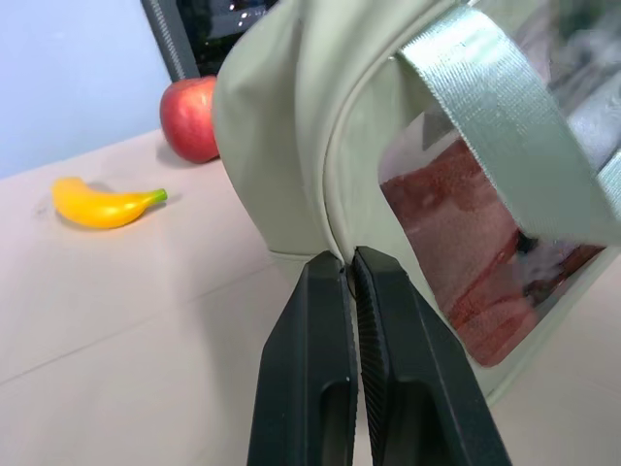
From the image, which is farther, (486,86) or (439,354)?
(486,86)

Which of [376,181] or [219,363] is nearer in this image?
[376,181]

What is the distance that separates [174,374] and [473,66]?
0.648ft

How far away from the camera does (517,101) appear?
9.8 centimetres

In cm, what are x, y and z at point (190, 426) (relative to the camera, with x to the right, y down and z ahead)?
(-5.6, 9.0, 17.9)

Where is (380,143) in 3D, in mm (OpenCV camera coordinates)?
(19, -25, 102)

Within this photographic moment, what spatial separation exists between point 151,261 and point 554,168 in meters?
0.270

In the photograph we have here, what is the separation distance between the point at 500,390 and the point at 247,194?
0.131m

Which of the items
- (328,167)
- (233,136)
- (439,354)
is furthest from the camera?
(233,136)

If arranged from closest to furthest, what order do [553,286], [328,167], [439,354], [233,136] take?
[439,354] < [328,167] < [233,136] < [553,286]

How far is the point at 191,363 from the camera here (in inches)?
8.23

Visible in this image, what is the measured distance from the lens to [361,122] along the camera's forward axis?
9.6cm

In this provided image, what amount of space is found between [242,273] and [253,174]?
14.2 centimetres

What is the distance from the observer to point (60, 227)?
36.6 centimetres

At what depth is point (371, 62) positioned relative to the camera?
0.094 metres

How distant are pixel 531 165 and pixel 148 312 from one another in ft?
0.757

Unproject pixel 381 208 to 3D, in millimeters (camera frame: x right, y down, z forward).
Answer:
(20, -7, 106)

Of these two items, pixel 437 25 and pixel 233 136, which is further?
pixel 233 136

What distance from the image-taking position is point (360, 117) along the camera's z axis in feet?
0.313

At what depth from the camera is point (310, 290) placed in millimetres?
76

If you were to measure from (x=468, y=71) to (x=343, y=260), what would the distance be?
5.7cm

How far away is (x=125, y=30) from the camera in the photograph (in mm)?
665

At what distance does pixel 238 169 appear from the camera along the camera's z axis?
13.5 cm
